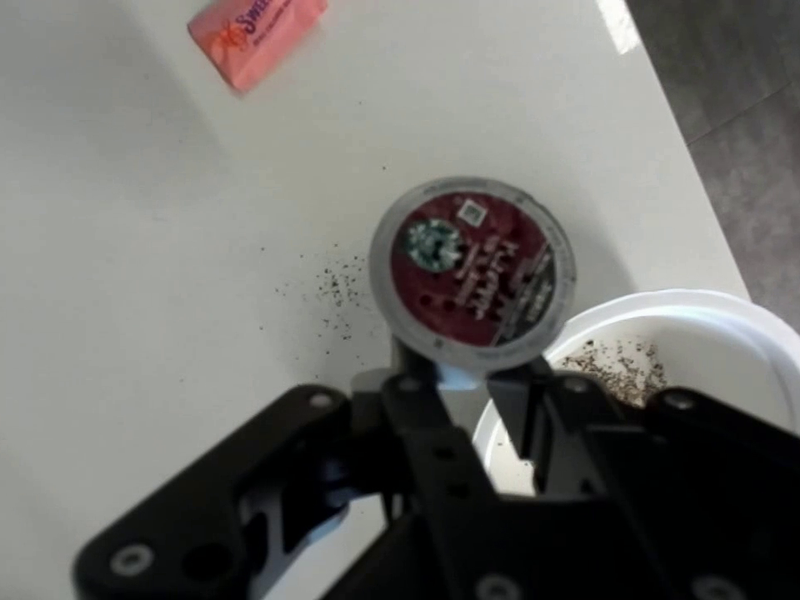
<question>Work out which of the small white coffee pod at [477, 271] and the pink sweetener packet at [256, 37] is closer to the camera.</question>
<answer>The small white coffee pod, I think.</answer>
